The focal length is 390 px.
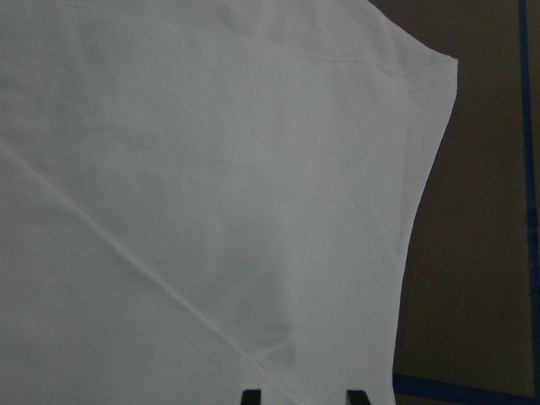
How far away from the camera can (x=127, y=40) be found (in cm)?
20.2

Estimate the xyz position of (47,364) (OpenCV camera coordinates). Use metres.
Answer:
(-0.087, 0.064, 0.152)

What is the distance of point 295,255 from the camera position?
0.21m

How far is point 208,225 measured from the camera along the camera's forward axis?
0.19m

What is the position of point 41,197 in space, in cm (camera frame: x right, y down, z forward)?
(-9.8, -0.2, 16.7)

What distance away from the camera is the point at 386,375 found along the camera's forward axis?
8.09 inches

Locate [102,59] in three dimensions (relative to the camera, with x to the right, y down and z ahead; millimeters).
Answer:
(-84, -71, 194)

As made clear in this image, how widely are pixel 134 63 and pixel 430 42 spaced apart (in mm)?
224

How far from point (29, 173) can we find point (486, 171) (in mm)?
289

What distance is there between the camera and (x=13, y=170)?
0.17m

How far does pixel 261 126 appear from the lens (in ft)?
0.72

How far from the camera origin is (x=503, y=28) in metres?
0.35

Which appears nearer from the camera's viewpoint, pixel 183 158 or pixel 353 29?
pixel 183 158

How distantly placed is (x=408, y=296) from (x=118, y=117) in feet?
0.62

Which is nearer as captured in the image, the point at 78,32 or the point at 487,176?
the point at 78,32

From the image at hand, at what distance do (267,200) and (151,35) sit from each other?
4.23 inches

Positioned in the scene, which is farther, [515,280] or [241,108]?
[515,280]

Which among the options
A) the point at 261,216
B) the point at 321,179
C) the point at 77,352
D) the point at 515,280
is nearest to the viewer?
the point at 77,352

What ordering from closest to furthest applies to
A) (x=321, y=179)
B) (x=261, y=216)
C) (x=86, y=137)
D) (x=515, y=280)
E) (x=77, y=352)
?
1. (x=77, y=352)
2. (x=86, y=137)
3. (x=261, y=216)
4. (x=321, y=179)
5. (x=515, y=280)

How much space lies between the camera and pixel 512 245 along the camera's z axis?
27.7cm

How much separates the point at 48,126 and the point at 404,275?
0.672 feet

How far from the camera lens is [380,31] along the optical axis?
280 mm

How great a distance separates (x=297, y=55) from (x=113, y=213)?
14.7 cm
